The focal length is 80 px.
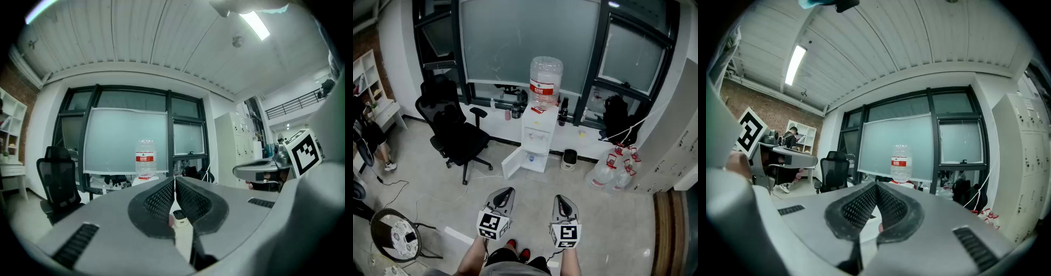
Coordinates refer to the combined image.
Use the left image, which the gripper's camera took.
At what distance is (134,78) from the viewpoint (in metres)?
1.254

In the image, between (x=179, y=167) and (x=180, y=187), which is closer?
(x=180, y=187)

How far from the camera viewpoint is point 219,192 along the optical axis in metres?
0.062

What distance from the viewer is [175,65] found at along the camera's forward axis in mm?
1293

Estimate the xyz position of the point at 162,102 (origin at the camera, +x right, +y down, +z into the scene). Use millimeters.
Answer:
(-237, -793, 1718)

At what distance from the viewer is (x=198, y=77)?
5.222 feet

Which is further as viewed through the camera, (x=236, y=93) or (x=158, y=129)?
(x=236, y=93)

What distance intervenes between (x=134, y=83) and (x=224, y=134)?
2.048m

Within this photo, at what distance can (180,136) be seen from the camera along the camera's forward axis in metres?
1.664

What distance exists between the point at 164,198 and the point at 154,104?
180.4cm

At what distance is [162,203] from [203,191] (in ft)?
0.153

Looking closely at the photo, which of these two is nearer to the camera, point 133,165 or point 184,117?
point 133,165

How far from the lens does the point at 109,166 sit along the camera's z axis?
1.143 meters

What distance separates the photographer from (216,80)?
1.644 m

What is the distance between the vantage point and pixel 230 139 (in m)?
1.275

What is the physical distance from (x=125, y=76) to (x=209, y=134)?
207.9cm

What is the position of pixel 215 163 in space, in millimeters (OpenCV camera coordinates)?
(845, 498, 1496)
